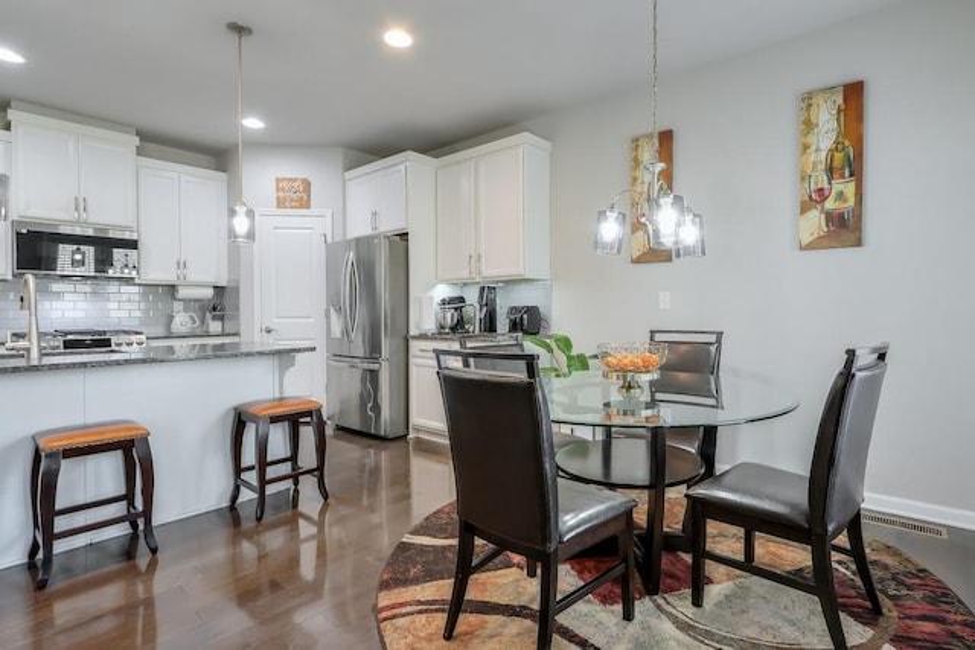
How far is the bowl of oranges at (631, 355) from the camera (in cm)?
228.7
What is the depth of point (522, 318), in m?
4.352
